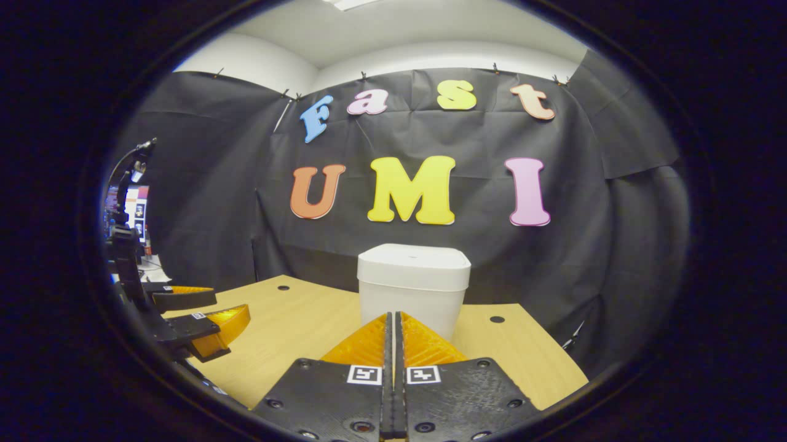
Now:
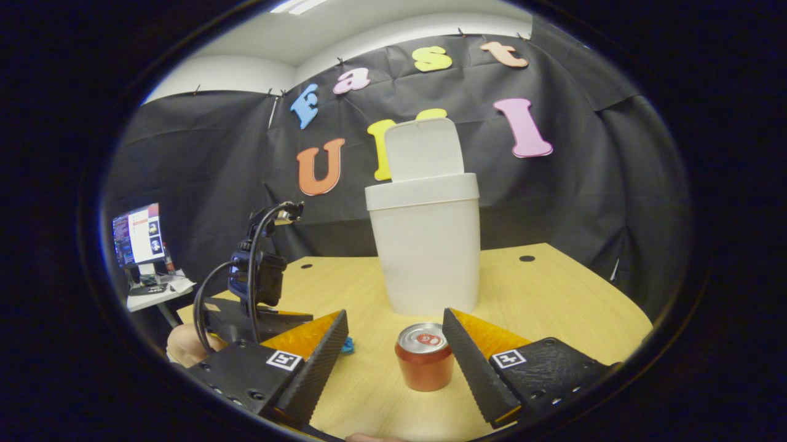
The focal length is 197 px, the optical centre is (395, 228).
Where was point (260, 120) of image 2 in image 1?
[268, 121]
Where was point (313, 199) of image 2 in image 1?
[301, 222]
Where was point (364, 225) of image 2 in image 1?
[348, 261]
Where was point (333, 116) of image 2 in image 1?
[340, 138]
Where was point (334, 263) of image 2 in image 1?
[310, 291]
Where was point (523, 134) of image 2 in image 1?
[525, 201]
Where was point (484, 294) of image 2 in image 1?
hidden
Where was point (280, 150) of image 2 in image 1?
[279, 159]
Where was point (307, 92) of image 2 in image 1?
[321, 103]
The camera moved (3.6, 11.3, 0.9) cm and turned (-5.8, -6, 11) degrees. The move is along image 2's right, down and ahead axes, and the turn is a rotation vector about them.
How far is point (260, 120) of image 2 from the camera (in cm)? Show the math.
Match in image 1: (268, 121)
Lens distortion: too large to triangulate
Depth ~ 83.8 cm
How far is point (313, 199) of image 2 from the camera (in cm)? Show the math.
Match in image 1: (301, 222)
Lens distortion: too large to triangulate
Depth ~ 89.4 cm
